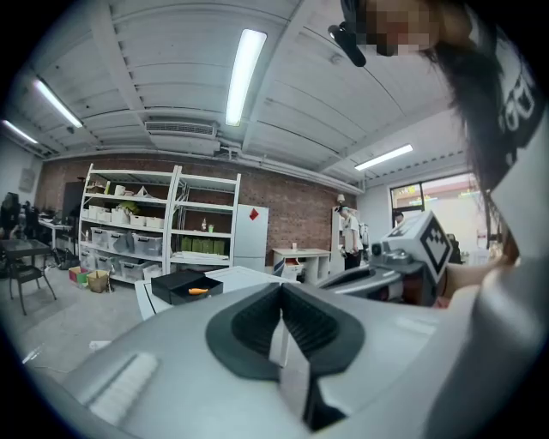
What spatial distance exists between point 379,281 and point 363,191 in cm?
446.4

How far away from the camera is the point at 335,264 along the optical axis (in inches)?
129.50

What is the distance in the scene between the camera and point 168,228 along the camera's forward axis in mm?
1572

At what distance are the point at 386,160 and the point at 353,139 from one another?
134.6 cm

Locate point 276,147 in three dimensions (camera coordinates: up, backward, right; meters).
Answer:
(1.538, -2.603, -0.011)

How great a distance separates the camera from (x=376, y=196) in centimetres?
353.2

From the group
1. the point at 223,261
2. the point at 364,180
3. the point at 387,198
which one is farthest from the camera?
the point at 364,180

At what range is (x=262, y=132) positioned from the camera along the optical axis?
2140 millimetres

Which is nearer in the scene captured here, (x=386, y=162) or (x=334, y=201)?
(x=386, y=162)

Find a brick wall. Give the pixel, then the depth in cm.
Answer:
[295,225], 313.3 cm

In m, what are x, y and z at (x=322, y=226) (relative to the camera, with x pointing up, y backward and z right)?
(-0.222, -3.431, 1.253)

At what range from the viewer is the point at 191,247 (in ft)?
6.234

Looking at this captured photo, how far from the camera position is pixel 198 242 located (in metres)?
1.926

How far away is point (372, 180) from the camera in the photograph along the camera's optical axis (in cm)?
351.9

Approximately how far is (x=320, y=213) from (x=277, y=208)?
1257mm

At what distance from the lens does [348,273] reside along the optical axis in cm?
17.3

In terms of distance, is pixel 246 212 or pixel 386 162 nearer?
pixel 246 212

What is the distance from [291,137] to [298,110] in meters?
0.652
